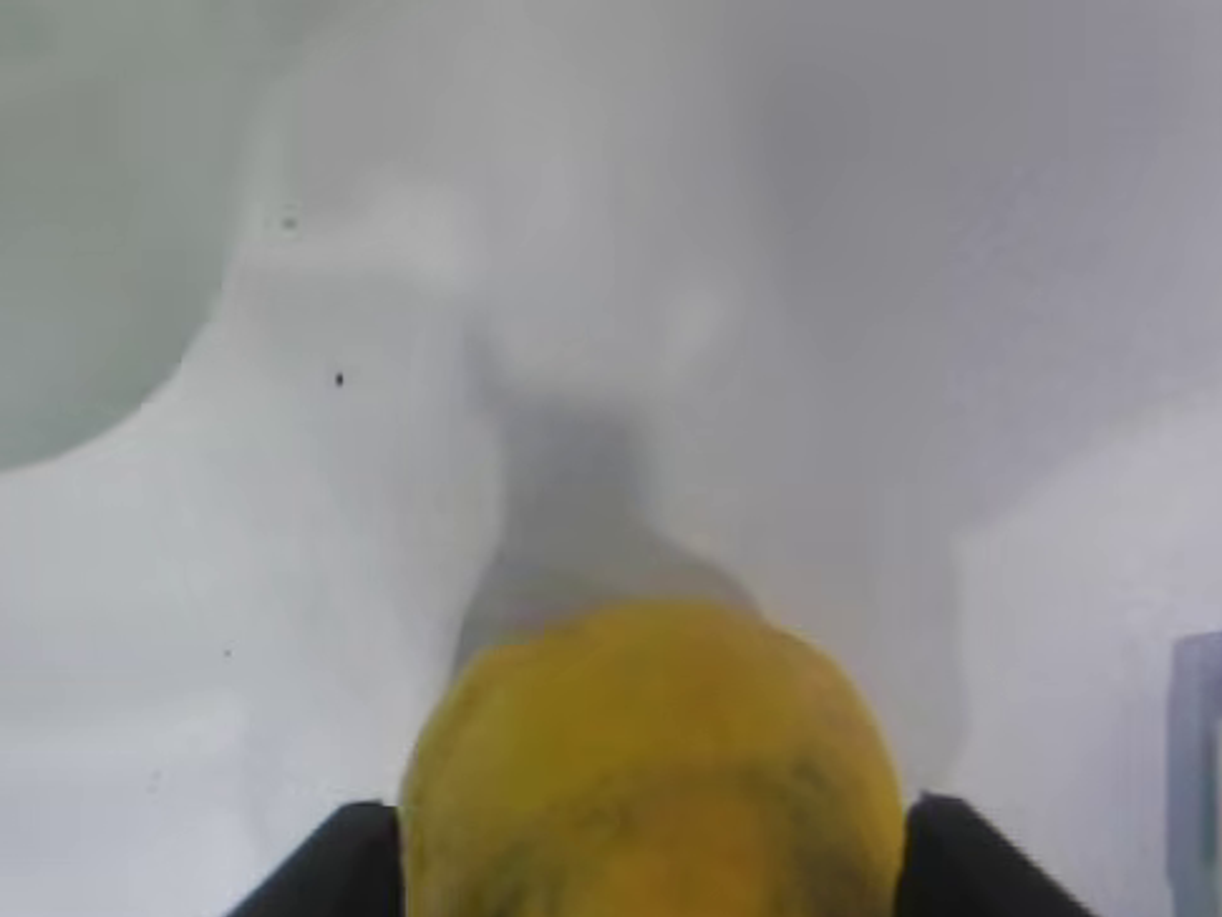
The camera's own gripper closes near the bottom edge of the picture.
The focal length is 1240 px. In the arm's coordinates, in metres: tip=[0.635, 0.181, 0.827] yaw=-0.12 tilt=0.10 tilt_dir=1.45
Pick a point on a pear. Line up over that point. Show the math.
Pear: pixel (651, 910)
Spot straight below the gripper: (649, 891)
Gap right in the image ≈ 0.000 m
Gap up in the image ≈ 0.008 m
Image right, in the arm's axes = (cos(yaw), sin(yaw)) = (cos(-0.12), sin(-0.12)) = (0.993, -0.120)
Image up, in the arm's axes = (-sin(yaw), cos(yaw)) = (0.120, 0.993)
Move = gap right · image right + gap up · image up = 0.000 · (0.993, -0.120) + 0.008 · (0.120, 0.993) = (0.001, 0.008) m
New position = tip + move = (0.635, 0.181) + (0.001, 0.008) = (0.636, 0.189) m
Length of the move = √(0.001² + 0.008²) = 0.008 m
Lined up before the move (within 0.02 m)? 0.008 < 0.02, so yes
